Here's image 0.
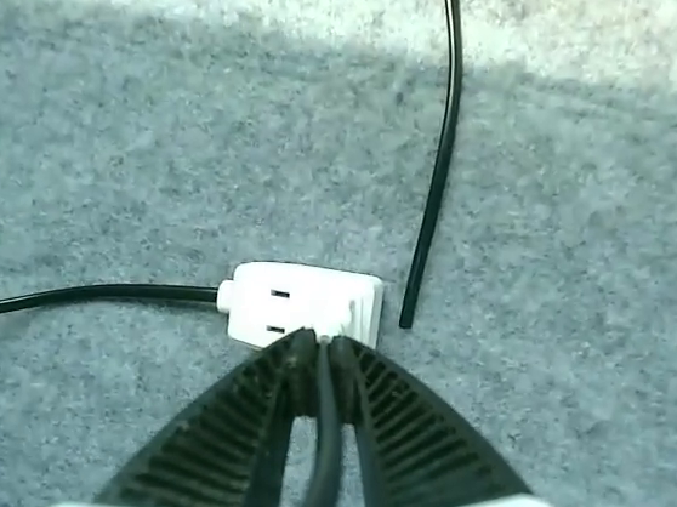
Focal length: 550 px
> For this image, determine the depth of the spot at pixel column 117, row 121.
~21.2 cm.
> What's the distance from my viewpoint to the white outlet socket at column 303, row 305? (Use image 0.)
~17.2 cm.
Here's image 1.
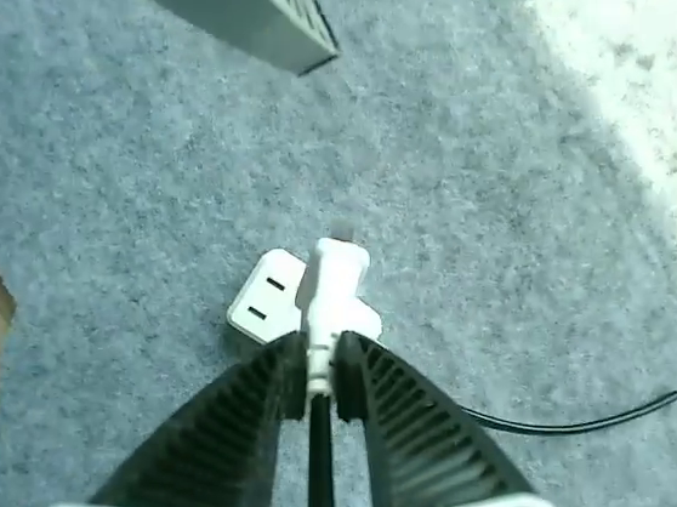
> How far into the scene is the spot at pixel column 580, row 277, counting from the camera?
~21.1 cm.
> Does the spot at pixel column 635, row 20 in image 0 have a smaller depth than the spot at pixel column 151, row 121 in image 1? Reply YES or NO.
YES.
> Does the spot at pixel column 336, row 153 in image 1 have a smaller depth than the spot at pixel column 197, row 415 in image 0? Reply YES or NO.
NO.
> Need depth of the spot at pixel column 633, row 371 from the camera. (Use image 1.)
~21.2 cm.
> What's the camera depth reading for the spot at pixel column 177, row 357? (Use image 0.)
~21.1 cm.
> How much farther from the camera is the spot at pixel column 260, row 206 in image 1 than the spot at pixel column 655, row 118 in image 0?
3.9 cm.
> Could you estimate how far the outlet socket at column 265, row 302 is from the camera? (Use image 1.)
~19.1 cm.
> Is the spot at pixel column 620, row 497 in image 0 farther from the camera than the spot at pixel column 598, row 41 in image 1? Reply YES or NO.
NO.
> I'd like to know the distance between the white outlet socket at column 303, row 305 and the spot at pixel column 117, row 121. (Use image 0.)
~10.6 cm.
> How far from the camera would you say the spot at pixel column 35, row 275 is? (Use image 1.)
~20.2 cm.
